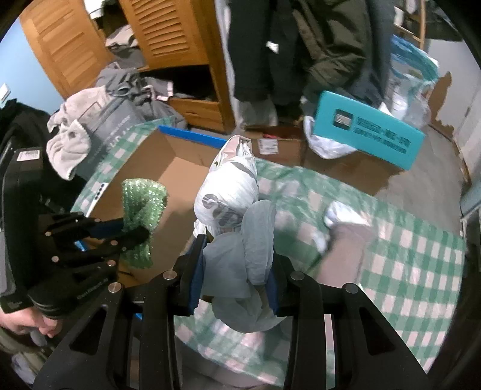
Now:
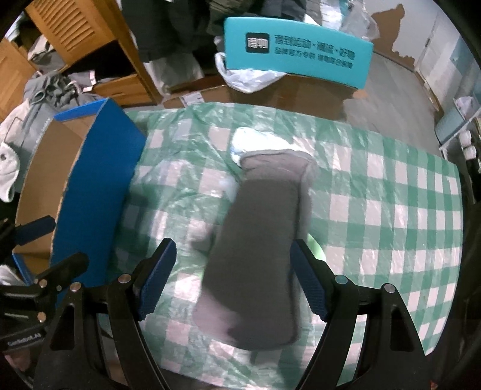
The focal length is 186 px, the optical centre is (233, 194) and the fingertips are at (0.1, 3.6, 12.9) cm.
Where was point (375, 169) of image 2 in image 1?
[405, 240]
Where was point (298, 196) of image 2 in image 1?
[363, 254]
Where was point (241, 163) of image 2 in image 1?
[334, 227]
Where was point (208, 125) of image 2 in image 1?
[309, 189]
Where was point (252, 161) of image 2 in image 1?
[342, 227]
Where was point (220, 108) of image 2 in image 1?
[318, 178]
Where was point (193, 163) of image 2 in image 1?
[295, 215]
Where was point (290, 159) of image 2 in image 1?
[363, 230]
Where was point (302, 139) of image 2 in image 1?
[366, 214]
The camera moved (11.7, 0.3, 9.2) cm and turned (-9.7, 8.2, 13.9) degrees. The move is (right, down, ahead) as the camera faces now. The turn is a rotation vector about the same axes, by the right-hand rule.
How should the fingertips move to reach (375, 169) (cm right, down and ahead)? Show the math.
Match in image 1: (405, 240)
Lens distortion: too large to triangulate
Depth ≈ 21.0 cm
Right of the camera ≈ 20.7 cm
Down from the camera ≈ -3.6 cm
From the fingertips = (right, down, depth) − fingertips = (20.7, -3.6, 21.0) − (0.1, 3.6, 12.9) = (20.6, -7.2, 8.1) cm
Between the fingers? no
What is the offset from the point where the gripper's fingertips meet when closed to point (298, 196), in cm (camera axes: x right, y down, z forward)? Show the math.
Match in image 1: (363, 254)
Lens distortion: too large to triangulate
Depth ≈ 17.1 cm
Right of the camera ≈ 6.3 cm
Down from the camera ≈ 0.2 cm
From the fingertips = (right, down, depth) − fingertips = (6.3, 0.2, 17.1) − (0.1, 3.6, 12.9) = (6.2, -3.4, 4.2) cm
Between the fingers? no
